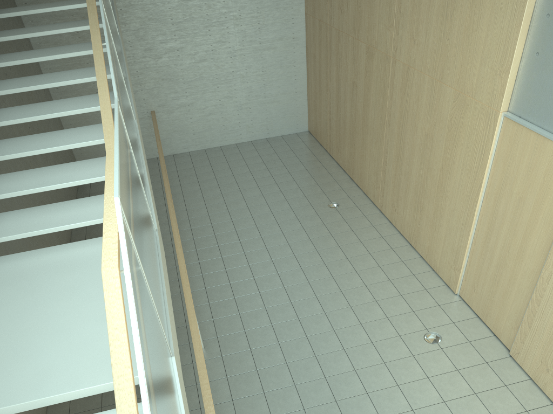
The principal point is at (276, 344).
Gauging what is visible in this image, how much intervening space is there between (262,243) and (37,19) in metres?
5.29

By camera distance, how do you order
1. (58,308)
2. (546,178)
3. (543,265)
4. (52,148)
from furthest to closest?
(52,148)
(543,265)
(546,178)
(58,308)

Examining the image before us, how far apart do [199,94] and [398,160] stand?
462 centimetres

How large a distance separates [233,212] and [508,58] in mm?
4412

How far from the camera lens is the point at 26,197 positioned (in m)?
5.57

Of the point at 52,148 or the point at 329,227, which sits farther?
the point at 329,227

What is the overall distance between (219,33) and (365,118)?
343 centimetres

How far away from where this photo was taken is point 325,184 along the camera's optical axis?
7807mm

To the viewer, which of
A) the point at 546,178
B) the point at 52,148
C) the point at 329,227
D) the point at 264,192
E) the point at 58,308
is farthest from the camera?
the point at 264,192

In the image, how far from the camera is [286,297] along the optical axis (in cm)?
567

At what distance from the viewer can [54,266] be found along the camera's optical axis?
144 inches

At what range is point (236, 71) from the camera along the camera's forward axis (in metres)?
8.56

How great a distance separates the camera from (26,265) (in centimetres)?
370

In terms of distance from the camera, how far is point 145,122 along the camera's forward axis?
8751 millimetres

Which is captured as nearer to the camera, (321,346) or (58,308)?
(58,308)

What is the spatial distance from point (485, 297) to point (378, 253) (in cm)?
171

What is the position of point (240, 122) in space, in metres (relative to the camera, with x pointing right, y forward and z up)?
(-0.72, 9.18, 4.44)

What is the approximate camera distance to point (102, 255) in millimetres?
2228

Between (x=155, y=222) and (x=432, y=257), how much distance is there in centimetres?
356

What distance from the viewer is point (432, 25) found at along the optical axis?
4705mm

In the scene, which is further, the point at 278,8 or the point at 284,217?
the point at 278,8

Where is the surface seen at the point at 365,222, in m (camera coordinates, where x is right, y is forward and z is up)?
(1.32, 6.80, 1.80)

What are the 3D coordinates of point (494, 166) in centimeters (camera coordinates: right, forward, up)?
(205, 432, 168)
